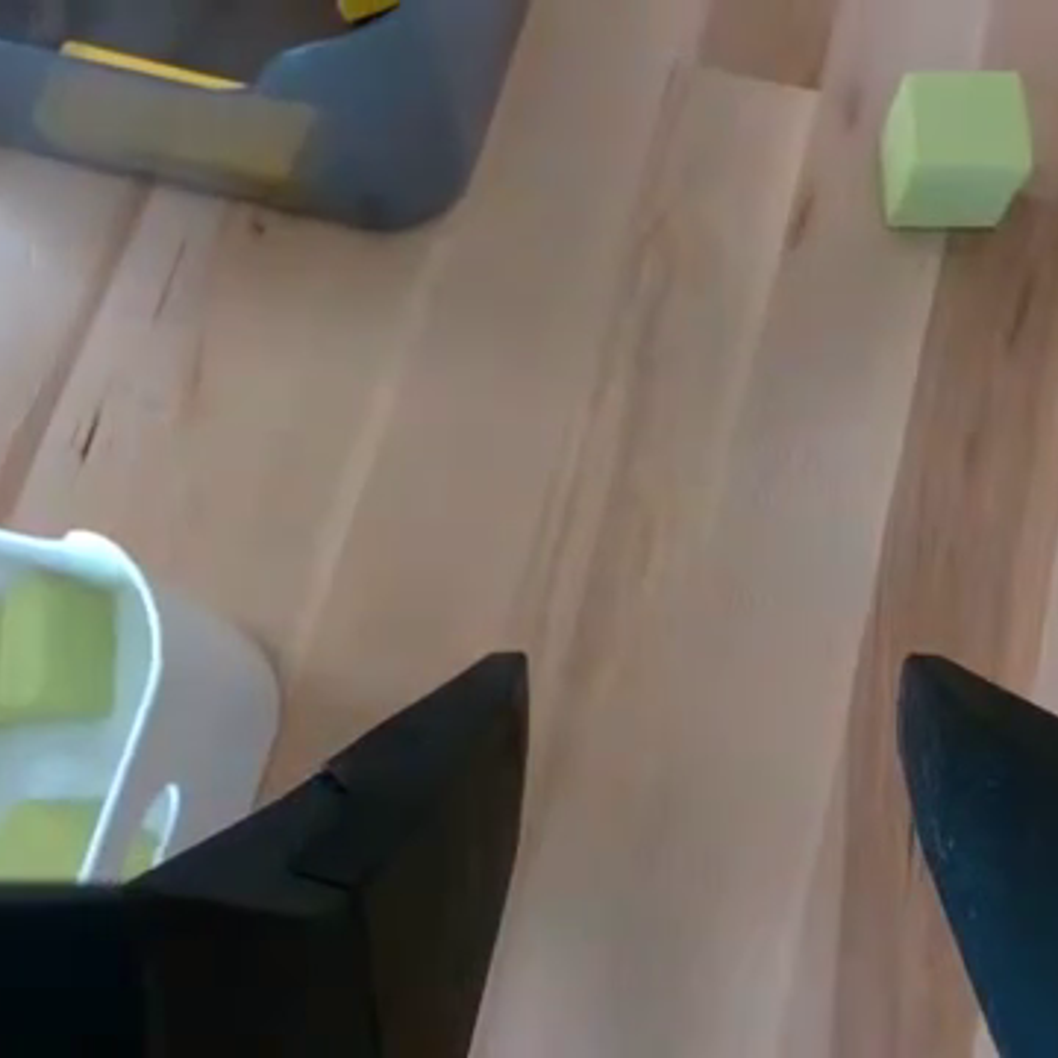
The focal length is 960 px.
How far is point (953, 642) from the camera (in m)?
0.242
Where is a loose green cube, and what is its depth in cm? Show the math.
Pixel: (959, 148)
Edge pixels: (956, 72), (956, 227)
Size in pixels = 227 - 72 = 155 px
True size ≈ 3.9 cm
Depth = focal length · true size / size in pixels = 960 · 3.9 / 155 = 24.2 cm
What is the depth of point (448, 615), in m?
0.243
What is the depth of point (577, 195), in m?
0.272
